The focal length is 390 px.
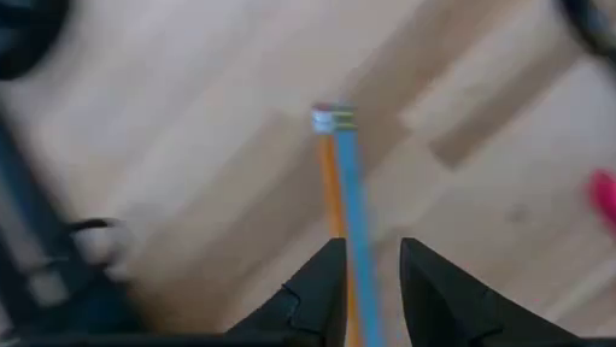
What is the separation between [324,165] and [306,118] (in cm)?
3.1

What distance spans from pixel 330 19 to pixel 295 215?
12.0 centimetres

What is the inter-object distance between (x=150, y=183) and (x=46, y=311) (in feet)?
0.351

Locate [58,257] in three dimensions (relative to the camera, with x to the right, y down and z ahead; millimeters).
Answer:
(-168, 57, 275)

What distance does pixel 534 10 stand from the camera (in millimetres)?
197

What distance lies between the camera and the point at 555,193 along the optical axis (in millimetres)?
184

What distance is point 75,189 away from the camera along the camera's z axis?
0.299 meters

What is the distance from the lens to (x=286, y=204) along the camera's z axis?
0.236 m

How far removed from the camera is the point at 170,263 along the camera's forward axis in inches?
10.27

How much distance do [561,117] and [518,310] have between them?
163 mm

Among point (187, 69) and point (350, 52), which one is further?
point (187, 69)

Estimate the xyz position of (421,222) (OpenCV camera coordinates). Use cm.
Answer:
(6.1, 2.6, 20.6)

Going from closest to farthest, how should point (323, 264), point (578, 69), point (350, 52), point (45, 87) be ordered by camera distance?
point (323, 264) < point (578, 69) < point (350, 52) < point (45, 87)

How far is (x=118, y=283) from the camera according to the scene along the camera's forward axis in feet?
0.891

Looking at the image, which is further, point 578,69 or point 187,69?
point 187,69

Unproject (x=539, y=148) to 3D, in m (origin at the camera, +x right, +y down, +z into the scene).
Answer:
(0.118, -0.013, 0.189)

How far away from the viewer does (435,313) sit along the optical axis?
0.243 feet

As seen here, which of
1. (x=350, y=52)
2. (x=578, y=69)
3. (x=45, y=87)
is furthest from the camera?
(x=45, y=87)

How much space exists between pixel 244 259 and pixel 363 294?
77mm

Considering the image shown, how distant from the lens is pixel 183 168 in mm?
266

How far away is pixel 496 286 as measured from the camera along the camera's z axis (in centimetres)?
18.9

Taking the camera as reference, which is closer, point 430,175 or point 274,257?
point 430,175

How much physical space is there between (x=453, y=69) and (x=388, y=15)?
5.1 cm
